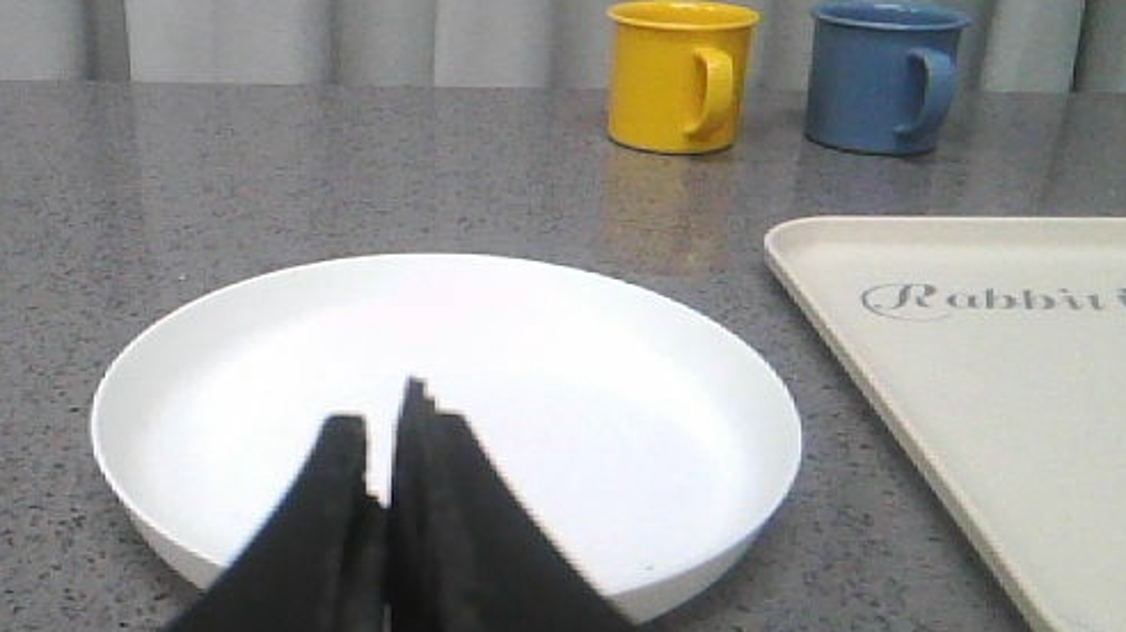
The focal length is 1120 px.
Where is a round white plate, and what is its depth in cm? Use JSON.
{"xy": [582, 404], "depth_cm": 33.2}
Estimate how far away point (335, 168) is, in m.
0.559
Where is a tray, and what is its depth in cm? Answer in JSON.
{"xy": [994, 360], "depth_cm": 35.2}
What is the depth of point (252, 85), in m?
0.729
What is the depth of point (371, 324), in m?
0.376
